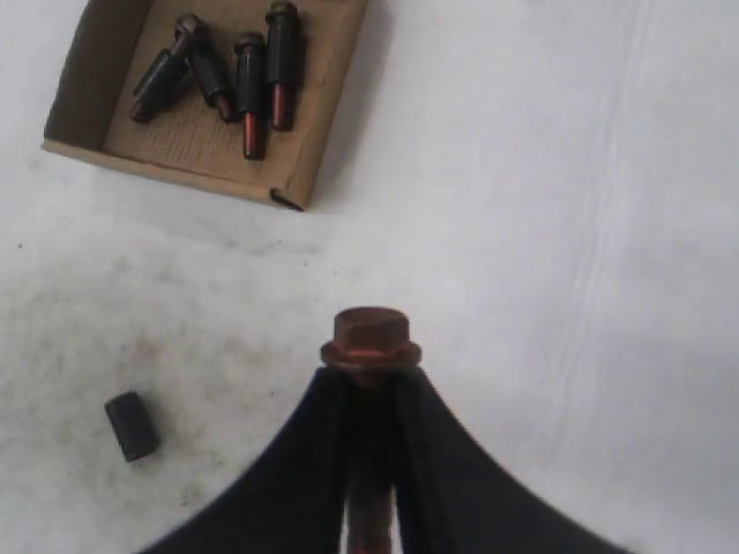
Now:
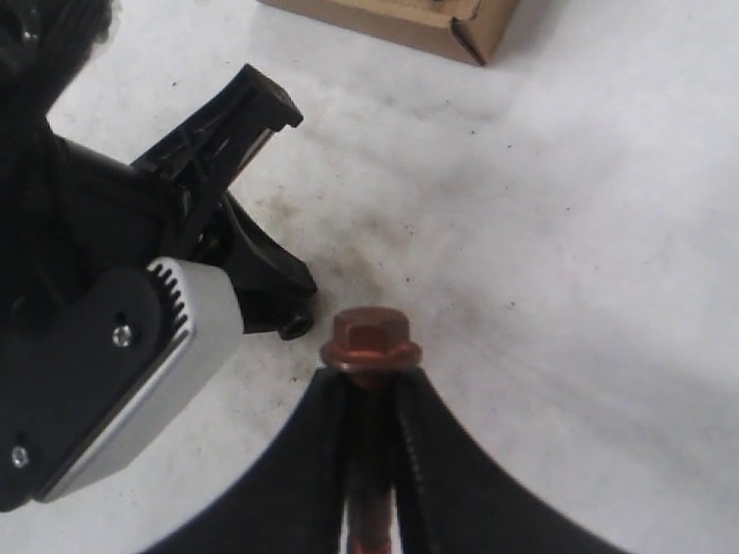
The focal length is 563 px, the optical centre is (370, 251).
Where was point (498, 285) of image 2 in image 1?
hidden
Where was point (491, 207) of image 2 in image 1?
[329, 322]
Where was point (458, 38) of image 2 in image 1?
[279, 202]
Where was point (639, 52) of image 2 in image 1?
[413, 193]
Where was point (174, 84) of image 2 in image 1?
[21, 246]
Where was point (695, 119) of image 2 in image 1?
[458, 239]
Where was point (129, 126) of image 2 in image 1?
out of view
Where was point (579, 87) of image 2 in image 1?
[376, 222]
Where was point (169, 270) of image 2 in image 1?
moved
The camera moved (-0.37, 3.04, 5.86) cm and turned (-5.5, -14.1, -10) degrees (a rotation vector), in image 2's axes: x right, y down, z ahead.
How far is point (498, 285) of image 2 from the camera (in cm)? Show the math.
Match in image 1: hidden, so can't triangulate
Estimated depth ~ 23.8 cm
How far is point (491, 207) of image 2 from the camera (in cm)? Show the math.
Match in image 1: (329, 322)
Lens distortion: small
Without the rotation = (329, 322) rotated by (5.5, 14.1, 10) degrees = (461, 272)
Parallax in y = 272 - 207 = 65 px
Pixels from centre = 272 - 251 = 21 px
Depth = (focal length * move down - pixels from centre * move ahead) / parallax = (563 * 3.04 - 21 * 5.86) / 65 = (1711.52 - 123.06) / 65 = 1588.46 / 65 = 24.4 cm
